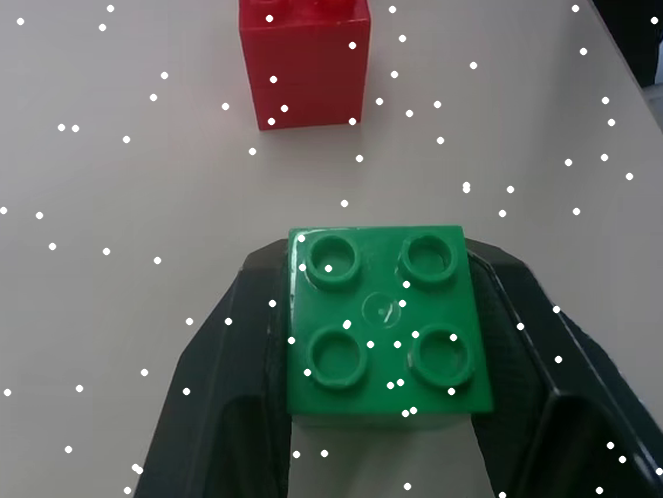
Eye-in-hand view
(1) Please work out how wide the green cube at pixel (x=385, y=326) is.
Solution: Maybe 0.030 m.
